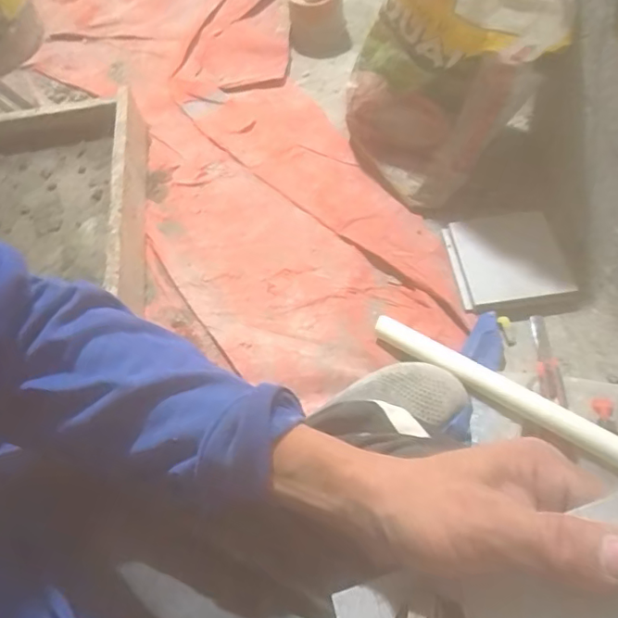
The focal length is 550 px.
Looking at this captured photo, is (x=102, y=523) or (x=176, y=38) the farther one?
(x=176, y=38)

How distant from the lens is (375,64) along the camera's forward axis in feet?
2.61

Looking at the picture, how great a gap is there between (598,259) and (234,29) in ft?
2.68

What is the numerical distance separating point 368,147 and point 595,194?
1.169 feet

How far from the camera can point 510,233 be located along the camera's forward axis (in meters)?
0.81

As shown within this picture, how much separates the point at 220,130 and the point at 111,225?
317 millimetres

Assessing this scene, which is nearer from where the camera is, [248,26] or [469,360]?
[469,360]

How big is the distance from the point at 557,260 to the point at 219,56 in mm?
765

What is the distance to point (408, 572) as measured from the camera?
25.4 cm

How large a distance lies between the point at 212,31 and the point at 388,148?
509 mm

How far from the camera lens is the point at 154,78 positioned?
1098 mm

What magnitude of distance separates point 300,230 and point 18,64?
71.7cm

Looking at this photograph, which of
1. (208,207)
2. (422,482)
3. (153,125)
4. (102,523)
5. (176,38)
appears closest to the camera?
(422,482)

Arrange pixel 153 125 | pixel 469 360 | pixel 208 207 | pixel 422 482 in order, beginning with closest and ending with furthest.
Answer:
1. pixel 422 482
2. pixel 469 360
3. pixel 208 207
4. pixel 153 125

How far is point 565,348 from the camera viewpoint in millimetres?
753

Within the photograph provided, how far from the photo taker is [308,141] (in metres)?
0.97

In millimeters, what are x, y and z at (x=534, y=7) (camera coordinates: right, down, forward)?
(268, -359, 632)

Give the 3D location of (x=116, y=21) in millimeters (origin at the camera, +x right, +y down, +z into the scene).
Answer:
(-425, -636, 1208)

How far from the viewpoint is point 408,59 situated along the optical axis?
0.75 metres

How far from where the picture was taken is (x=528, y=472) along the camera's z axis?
0.24 metres

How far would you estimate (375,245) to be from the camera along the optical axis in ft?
2.75

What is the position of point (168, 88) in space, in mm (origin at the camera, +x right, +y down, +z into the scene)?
(-272, -429, 1064)

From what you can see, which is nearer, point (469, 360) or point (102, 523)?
point (102, 523)
